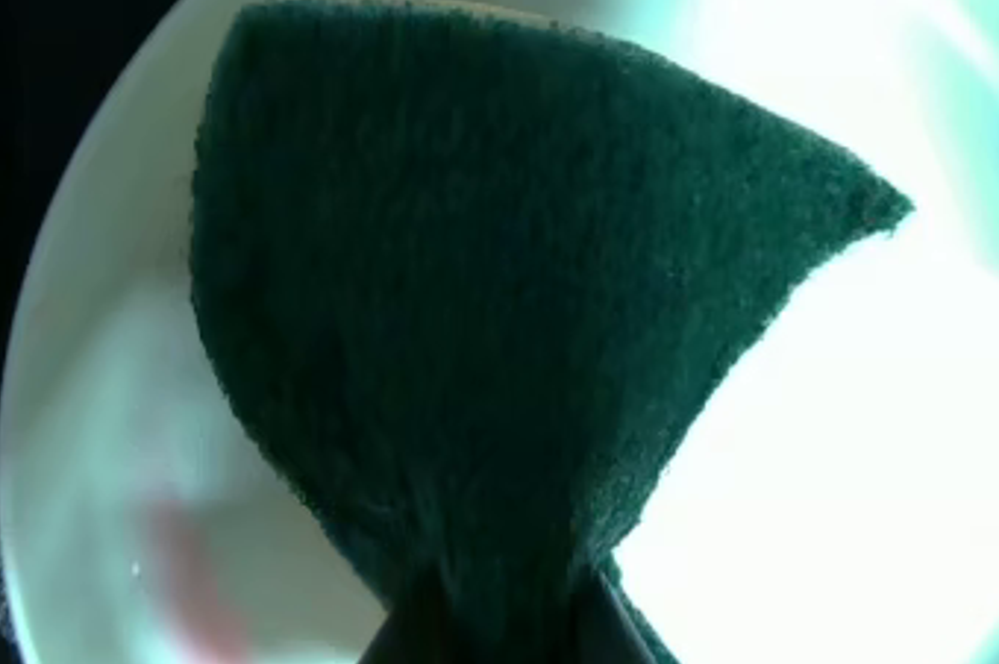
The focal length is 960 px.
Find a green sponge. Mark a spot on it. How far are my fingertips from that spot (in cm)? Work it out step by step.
Where the fingertips would meet: at (497, 615), depth ≈ 9.5 cm
Green sponge: at (515, 221), depth ≈ 9.0 cm
Ahead = object depth − fingertip depth = 9.0 − 9.5 = -0.5 cm
Right of the fingertips ≈ 0.2 cm
Down from the fingertips ≈ -3.9 cm
Straight-line distance = √(ahead² + right² + down²) = √((-0.5)² + 0.2² + (-3.9)²) = 3.9 cm
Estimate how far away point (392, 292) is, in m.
0.091
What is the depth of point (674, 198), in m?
0.093
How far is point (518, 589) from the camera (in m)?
0.081
